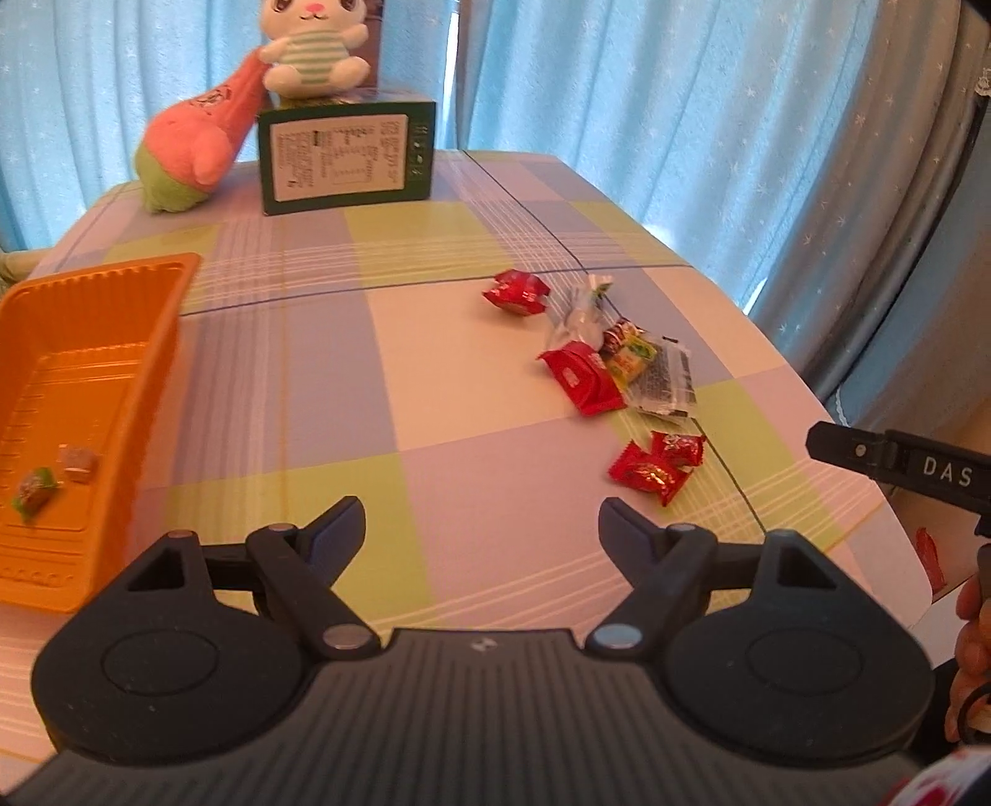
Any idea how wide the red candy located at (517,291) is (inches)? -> 1.8 inches
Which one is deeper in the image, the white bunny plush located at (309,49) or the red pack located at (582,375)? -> The white bunny plush
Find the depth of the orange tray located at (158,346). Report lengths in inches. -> 8.7 inches
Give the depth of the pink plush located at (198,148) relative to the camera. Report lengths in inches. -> 16.1 inches
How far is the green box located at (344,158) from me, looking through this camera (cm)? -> 45.8 centimetres
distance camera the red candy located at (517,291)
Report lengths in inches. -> 14.5 inches
